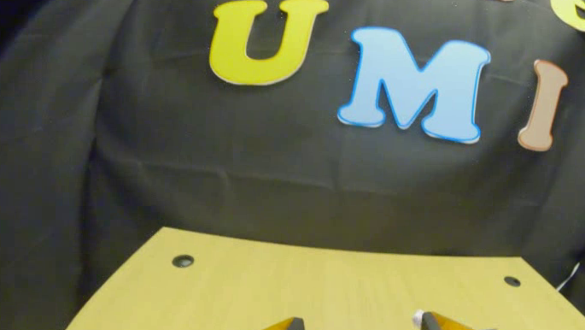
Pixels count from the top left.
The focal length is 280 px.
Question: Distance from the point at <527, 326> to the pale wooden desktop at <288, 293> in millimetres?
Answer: 609mm

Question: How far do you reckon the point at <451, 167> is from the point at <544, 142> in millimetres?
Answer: 327mm

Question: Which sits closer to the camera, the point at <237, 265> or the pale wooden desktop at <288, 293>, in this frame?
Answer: The pale wooden desktop at <288, 293>

